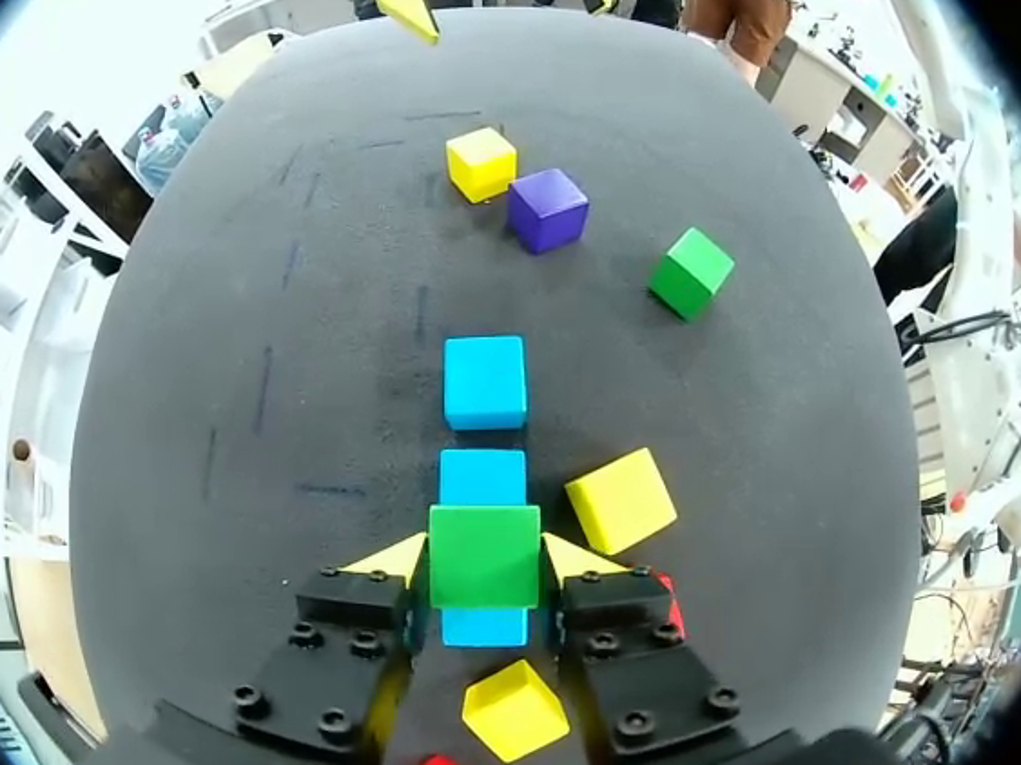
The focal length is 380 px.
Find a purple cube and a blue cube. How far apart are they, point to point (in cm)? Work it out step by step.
Purple cube: at (548, 205), depth ~ 16.7 cm
Blue cube: at (485, 399), depth ~ 14.0 cm
Gap in the image plane ~ 9.8 cm
Depth gap = 16.7 - 14.0 = 2.7 cm
Distance = sqrt(gap in the image plane**2 + depth gap**2) = sqrt(9.8**2 + 2.7**2) = 10.2 cm
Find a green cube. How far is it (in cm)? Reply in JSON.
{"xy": [485, 548], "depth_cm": 9.8}
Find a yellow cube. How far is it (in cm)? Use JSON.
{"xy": [621, 503], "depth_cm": 12.8}
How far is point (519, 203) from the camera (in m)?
0.176
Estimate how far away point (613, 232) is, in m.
0.197
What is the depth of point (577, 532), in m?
0.154
